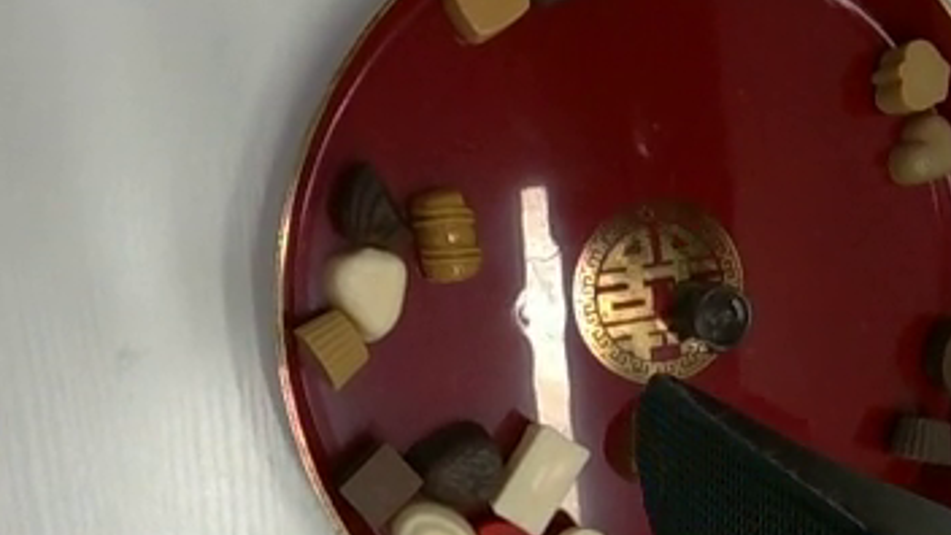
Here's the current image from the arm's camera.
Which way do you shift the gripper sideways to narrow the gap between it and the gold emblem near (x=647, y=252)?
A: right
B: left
A: right
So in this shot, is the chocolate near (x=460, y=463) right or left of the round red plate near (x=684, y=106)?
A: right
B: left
B: left
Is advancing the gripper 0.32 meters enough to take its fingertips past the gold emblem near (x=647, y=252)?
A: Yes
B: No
A: Yes
